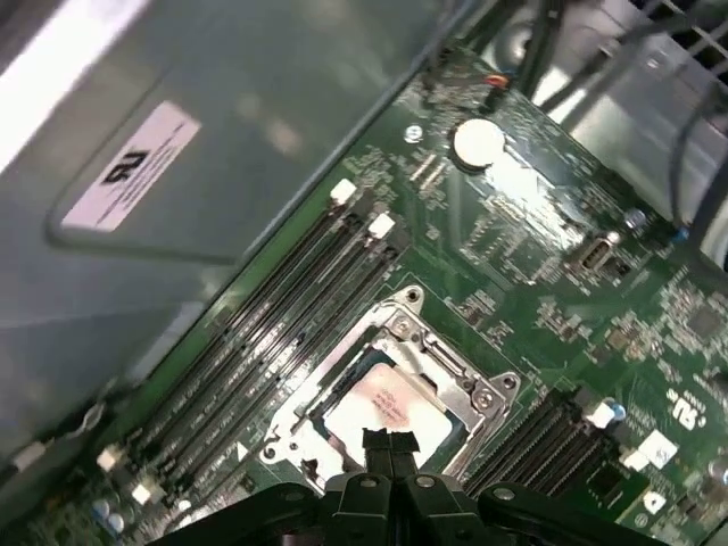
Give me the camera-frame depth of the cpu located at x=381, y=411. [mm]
191 mm.

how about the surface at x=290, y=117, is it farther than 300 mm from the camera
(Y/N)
N.

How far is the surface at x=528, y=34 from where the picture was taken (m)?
0.208 m.

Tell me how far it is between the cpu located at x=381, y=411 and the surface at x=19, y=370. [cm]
12.7 cm.

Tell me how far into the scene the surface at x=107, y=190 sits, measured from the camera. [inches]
3.4 in.

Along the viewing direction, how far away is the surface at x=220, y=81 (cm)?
9.1 cm.

